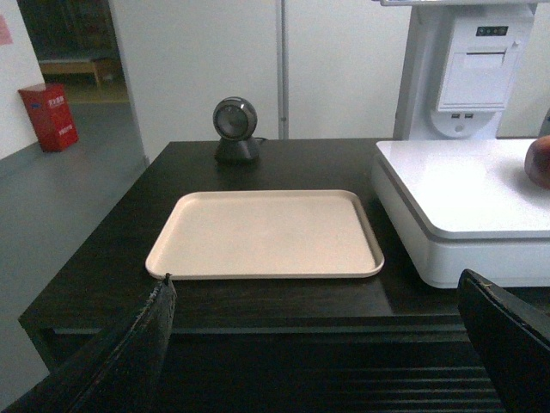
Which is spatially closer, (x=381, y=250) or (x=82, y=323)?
(x=82, y=323)

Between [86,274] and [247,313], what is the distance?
0.22 meters

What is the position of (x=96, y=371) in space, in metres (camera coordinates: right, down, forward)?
(-0.036, 0.031, 0.066)

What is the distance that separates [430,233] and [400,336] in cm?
11.6

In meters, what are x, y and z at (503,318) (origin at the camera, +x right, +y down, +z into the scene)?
(0.052, 0.025, 0.080)

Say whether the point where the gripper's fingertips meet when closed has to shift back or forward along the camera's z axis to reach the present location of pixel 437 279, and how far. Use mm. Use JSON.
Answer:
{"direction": "forward", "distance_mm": 273}

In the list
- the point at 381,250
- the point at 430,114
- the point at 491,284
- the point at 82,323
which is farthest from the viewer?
the point at 430,114

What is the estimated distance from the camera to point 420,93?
62.2 cm

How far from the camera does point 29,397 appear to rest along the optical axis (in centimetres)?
6.2

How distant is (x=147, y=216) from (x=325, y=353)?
353 millimetres

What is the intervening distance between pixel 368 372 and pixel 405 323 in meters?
0.09

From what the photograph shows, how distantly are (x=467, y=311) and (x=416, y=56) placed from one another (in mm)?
627

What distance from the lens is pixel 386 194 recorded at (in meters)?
0.52

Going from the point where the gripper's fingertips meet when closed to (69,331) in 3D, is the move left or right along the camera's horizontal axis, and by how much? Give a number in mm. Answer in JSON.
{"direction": "left", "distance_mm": 247}

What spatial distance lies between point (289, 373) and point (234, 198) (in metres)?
0.30

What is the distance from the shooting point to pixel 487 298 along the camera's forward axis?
0.09m

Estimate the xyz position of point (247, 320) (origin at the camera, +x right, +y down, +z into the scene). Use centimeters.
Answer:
(-3.8, 11.6, 36.9)

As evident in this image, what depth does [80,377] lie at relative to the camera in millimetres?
65

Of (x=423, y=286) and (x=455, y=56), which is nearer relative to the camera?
(x=423, y=286)

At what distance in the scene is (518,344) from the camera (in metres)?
0.08

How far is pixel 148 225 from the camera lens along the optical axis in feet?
1.75

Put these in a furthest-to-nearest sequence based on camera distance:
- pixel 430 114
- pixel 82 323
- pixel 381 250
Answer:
pixel 430 114
pixel 381 250
pixel 82 323

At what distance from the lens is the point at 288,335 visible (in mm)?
373

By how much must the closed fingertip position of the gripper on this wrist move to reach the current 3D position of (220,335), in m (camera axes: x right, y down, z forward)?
(-0.076, 0.112, 0.275)

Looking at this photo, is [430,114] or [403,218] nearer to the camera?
[403,218]

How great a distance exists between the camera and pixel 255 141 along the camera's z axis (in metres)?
0.77

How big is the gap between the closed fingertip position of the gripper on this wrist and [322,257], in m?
0.36
